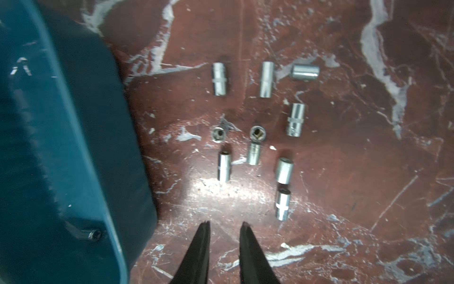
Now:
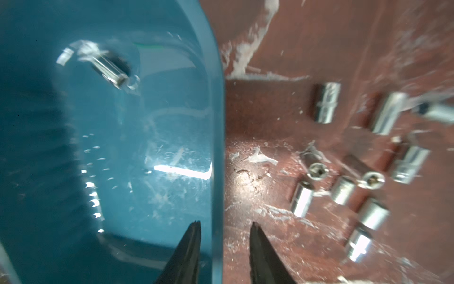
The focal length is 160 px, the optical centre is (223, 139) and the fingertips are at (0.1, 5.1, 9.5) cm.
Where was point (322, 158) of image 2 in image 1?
[234, 128]
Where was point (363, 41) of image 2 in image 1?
[236, 29]
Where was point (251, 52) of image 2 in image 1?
[161, 53]
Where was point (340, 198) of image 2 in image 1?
[252, 160]
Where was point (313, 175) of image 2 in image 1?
[217, 139]
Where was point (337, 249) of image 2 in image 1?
[270, 213]
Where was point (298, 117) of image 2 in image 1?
[207, 96]
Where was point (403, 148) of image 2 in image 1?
[290, 107]
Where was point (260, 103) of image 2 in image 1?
[177, 90]
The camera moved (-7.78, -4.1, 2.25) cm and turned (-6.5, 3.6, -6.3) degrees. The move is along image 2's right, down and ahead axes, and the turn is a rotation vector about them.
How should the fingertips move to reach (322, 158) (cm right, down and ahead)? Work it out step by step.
In image 1: (234, 128)
Lens distortion: small
With the camera's turn undone = (234, 128) rotated by (6.5, -3.6, 6.3) degrees = (226, 110)
Shift in x = 226 − 322 = -96 px
Pixels from centre = 226 − 223 = 3 px
Depth = (focal length × move right − pixels from centre × move ahead) / shift = (160 × (-7.78) − 3 × 2.25) / (-96) = (-1244.8 − 6.75) / (-96) = -1251.55 / (-96) = 13.0 cm
Right of the camera = (x − centre x) × depth / focal length = (322 − 223) × 13.0 / 160 = 8.0 cm
Down from the camera = (y − centre y) × depth / focal length = (158 − 139) × 13.0 / 160 = 1.5 cm
From the fingertips = (right, down, depth) − fingertips = (8.0, 1.5, 13.0) − (0.1, 5.1, 9.5) = (7.9, -3.6, 3.5) cm
Between the fingers? no
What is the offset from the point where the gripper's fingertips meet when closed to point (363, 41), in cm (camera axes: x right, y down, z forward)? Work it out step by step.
In image 1: (236, 29)
Lens distortion: small
With the camera's turn undone = (236, 29) rotated by (6.5, -3.6, 6.3) degrees = (241, 2)
Shift in x = 241 − 363 = -122 px
Pixels from centre = 241 − 223 = 18 px
Depth = (focal length × move right − pixels from centre × move ahead) / shift = (160 × (-7.78) − 18 × 2.25) / (-122) = (-1244.8 − 40.5) / (-122) = -1285.3 / (-122) = 10.5 cm
Right of the camera ≈ 9.3 cm
Down from the camera ≈ -6.1 cm
From the fingertips = (right, down, depth) − fingertips = (9.3, -6.1, 10.5) − (0.1, 5.1, 9.5) = (9.2, -11.2, 1.0) cm
Between the fingers? no
